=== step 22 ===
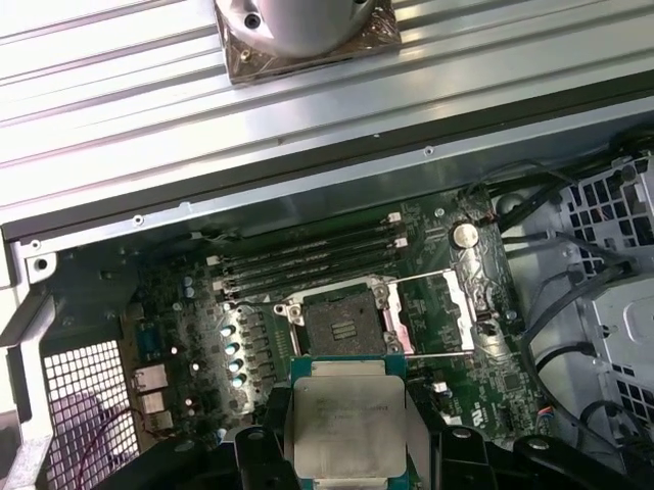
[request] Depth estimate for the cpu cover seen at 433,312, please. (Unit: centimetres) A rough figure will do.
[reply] 33 centimeters.
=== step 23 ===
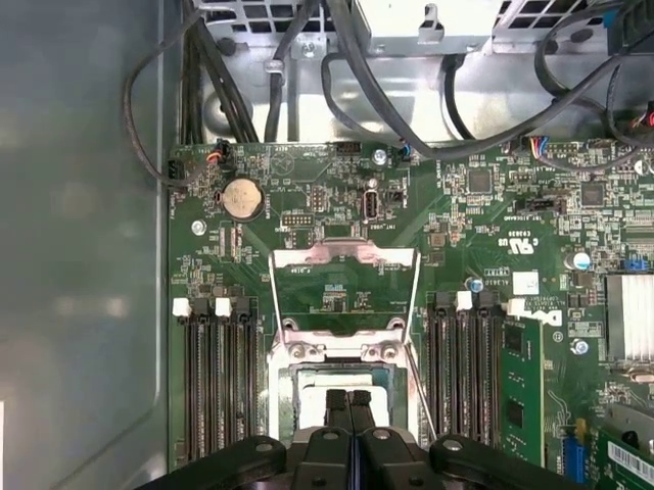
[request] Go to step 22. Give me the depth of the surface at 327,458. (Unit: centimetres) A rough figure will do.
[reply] 15 centimeters.
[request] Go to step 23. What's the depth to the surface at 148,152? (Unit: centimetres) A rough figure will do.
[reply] 20 centimeters.
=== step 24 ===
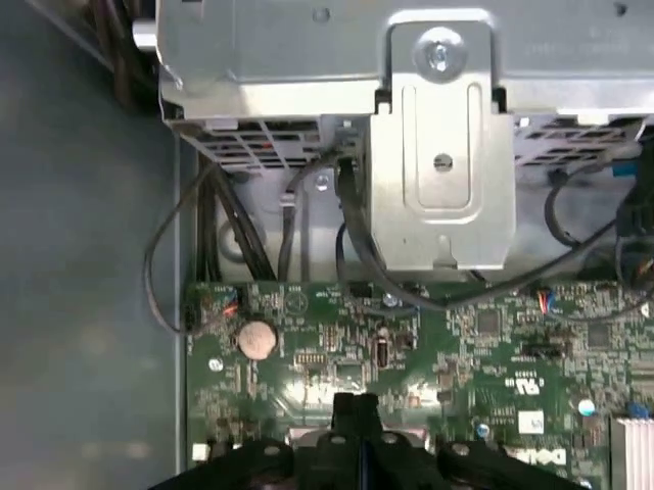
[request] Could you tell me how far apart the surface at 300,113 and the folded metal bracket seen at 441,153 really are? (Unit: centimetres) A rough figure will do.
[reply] 5 centimeters.
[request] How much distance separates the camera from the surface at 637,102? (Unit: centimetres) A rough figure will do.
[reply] 14 centimeters.
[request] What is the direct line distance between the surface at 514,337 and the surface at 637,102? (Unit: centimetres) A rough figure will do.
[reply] 12 centimeters.
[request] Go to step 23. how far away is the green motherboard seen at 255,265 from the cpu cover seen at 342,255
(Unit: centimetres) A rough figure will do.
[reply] 5 centimeters.
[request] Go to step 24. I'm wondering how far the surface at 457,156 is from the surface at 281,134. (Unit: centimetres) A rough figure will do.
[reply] 7 centimeters.
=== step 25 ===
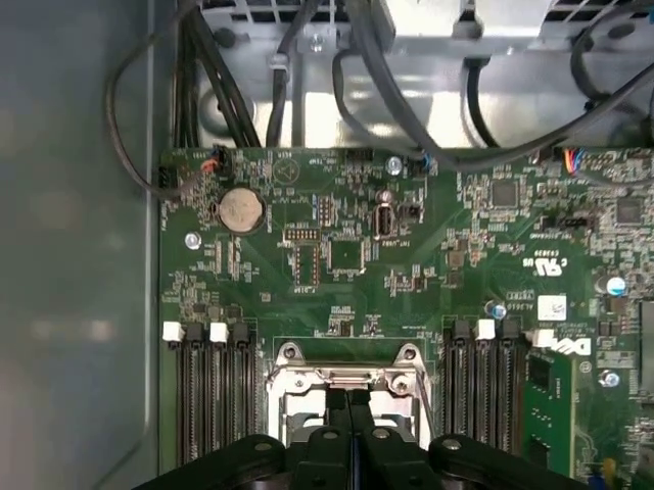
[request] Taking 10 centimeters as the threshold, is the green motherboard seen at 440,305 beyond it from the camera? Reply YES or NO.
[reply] YES.
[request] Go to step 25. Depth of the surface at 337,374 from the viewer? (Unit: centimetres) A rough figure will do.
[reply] 18 centimeters.
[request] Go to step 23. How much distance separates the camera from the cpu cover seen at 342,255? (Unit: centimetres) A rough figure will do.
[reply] 21 centimeters.
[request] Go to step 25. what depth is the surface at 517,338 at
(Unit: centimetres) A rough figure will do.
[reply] 18 centimeters.
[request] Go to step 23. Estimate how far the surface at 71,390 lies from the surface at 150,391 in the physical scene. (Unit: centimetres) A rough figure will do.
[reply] 6 centimeters.
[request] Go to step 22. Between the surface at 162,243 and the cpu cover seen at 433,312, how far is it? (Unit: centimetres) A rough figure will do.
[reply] 21 centimeters.
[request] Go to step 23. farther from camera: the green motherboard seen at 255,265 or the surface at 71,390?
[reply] The green motherboard seen at 255,265.
